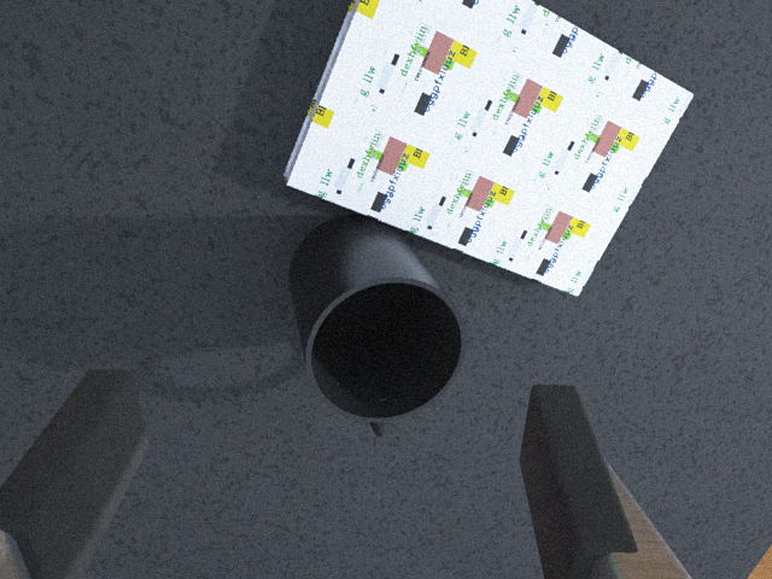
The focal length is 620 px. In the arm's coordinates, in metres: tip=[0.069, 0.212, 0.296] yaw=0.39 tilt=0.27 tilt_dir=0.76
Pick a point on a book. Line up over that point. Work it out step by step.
Book: at (485, 130)
Going straight down, the gripper lands at: (259, 121)
Offset right in the image ≈ 0.134 m
Offset up in the image ≈ -0.002 m
Image right, in the arm's axes = (cos(yaw), sin(yaw)) = (cos(0.39), sin(0.39)) = (0.925, 0.380)
Image up, in the arm's axes = (-sin(yaw), cos(yaw)) = (-0.380, 0.925)
Move = offset right × image right + offset up × image up = 0.134 × (0.925, 0.380) + (-0.002) × (-0.380, 0.925) = (0.125, 0.049) m
Target = tip + move = (0.069, 0.212) + (0.125, 0.049) = (0.194, 0.261) m
Distance to move = √(0.125² + 0.049²) = 0.134 m
Already lined up (within 0.02 m)? 0.134 ≥ 0.02, so no
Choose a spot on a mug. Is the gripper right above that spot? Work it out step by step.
Mug: at (376, 327)
Going straight down, the gripper lands at: (259, 121)
Offset right in the image ≈ 0.073 m
Offset up in the image ≈ -0.143 m
Image right, in the arm's axes = (cos(yaw), sin(yaw)) = (cos(0.39), sin(0.39)) = (0.925, 0.380)
Image up, in the arm's axes = (-sin(yaw), cos(yaw)) = (-0.380, 0.925)
Move = offset right × image right + offset up × image up = 0.073 × (0.925, 0.380) + (-0.143) × (-0.380, 0.925) = (0.122, -0.105) m
Target = tip + move = (0.069, 0.212) + (0.122, -0.105) = (0.191, 0.107) m
Distance to move = √(0.122² + (-0.105)²) = 0.161 m
Lined up (within 0.02 m)? 0.161 ≥ 0.02, so no
